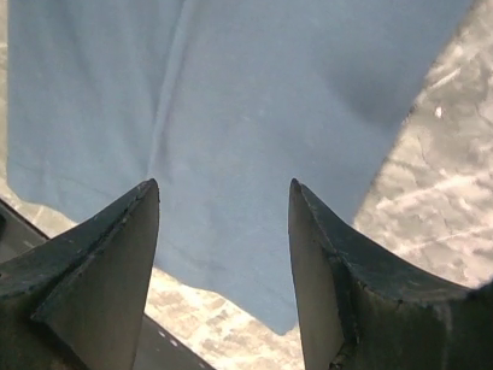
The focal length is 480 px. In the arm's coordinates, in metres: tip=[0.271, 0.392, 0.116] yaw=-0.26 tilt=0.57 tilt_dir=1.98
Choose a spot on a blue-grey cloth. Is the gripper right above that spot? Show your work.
Blue-grey cloth: pixel (233, 16)
Where the gripper would land: (304, 92)
Offset right in the image ≈ -0.036 m
Offset up in the image ≈ 0.035 m
Image right, in the arm's axes = (cos(yaw), sin(yaw)) = (cos(-0.26), sin(-0.26)) = (0.966, -0.257)
Image up, in the arm's axes = (-sin(yaw), cos(yaw)) = (0.257, 0.966)
Move = offset right × image right + offset up × image up = -0.036 × (0.966, -0.257) + 0.035 × (0.257, 0.966) = (-0.026, 0.043) m
Goal = tip + move = (0.271, 0.392) + (-0.026, 0.043) = (0.245, 0.435) m
Distance to move = √((-0.026)² + 0.043²) = 0.050 m
Lined up (within 0.02 m)? 0.050 ≥ 0.02, so no
